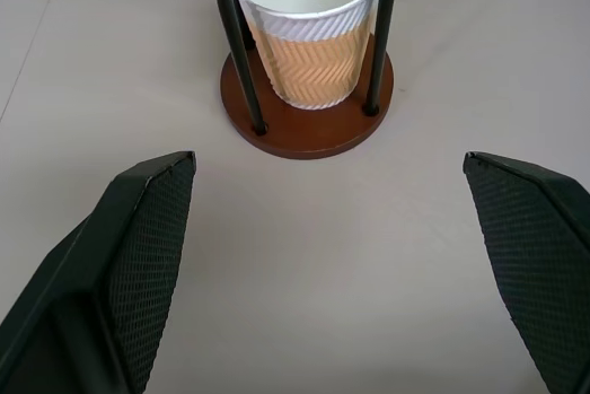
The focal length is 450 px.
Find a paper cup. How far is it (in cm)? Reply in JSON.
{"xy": [309, 28], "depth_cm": 18.8}
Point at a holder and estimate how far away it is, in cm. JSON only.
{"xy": [292, 132], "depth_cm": 25.5}
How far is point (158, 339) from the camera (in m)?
0.08
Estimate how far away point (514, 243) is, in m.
0.08
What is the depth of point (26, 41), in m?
0.32
